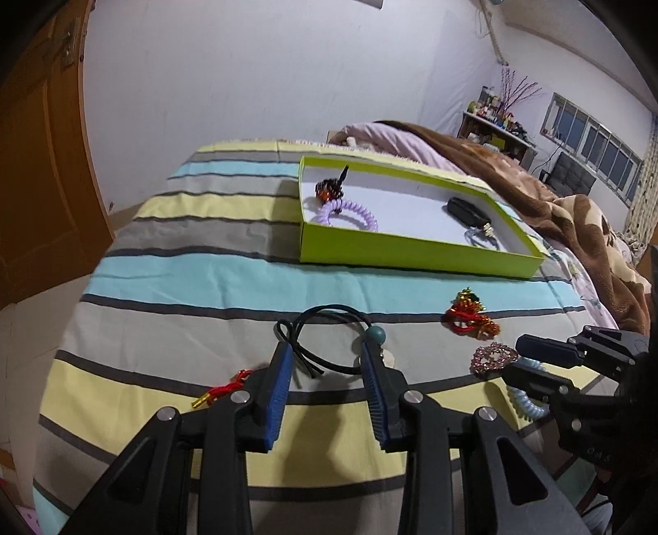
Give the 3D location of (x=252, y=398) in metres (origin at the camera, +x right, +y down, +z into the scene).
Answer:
(-0.024, 0.039, 0.076)

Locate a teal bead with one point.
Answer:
(375, 335)

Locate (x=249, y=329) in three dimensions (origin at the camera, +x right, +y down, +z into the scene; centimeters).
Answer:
(-4.5, 2.8, 14.4)

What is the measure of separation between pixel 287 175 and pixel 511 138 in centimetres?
252.8

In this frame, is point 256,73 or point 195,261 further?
point 256,73

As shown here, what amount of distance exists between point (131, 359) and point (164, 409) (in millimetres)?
78

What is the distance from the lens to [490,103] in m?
1.638

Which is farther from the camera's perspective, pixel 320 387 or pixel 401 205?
pixel 401 205

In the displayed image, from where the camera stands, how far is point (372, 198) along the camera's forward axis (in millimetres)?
280

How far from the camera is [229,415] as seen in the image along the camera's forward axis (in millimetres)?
66

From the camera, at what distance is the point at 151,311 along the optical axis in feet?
0.450

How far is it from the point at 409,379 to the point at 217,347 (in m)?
0.113

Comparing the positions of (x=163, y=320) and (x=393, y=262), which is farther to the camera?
(x=393, y=262)

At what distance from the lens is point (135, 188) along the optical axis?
35.23 inches

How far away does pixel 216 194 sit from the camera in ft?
0.791

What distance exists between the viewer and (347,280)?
7.25 inches

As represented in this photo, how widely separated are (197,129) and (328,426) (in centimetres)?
125.2

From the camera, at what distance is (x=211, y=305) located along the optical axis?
0.150 m
